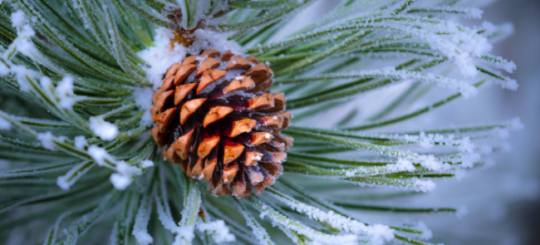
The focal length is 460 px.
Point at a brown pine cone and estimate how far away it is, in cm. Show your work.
Position in the image: (222, 121)
Opposite edges: (180, 63), (267, 184)
Span in pixels = sqrt((267 - 180)^2 + (184 - 63)^2) = 149 px
True span: about 6.0 cm
Distance from the camera = focal length * true span / span in pixels = 460 * 6.0 / 149 = 18.5 cm
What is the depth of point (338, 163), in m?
0.206
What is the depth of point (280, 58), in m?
0.218
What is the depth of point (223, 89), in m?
0.183
